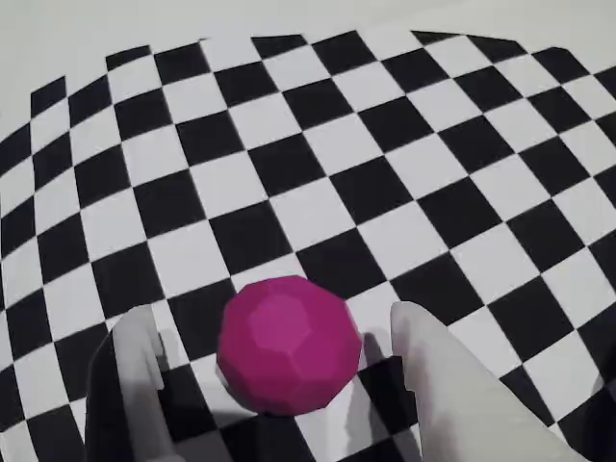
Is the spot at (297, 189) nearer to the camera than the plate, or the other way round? The camera can't see the plate from here.
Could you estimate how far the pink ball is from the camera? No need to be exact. Roughly 106 millimeters.
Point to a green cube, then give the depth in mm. I can't tell, because I don't see any green cube.
